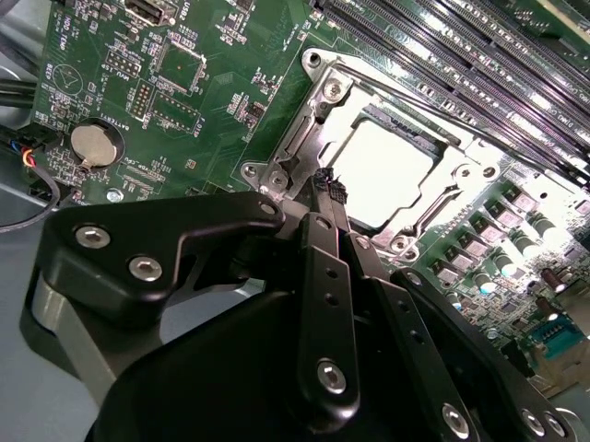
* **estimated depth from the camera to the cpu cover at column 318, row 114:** 6.0 inches.
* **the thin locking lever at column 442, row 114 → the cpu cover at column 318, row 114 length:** 2.0 inches.
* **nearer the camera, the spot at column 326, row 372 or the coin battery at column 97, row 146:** The spot at column 326, row 372.
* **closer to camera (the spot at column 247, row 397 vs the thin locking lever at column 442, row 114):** The spot at column 247, row 397.
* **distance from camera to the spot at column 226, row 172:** 6.7 inches.
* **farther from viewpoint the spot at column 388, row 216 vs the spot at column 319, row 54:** The spot at column 388, row 216.
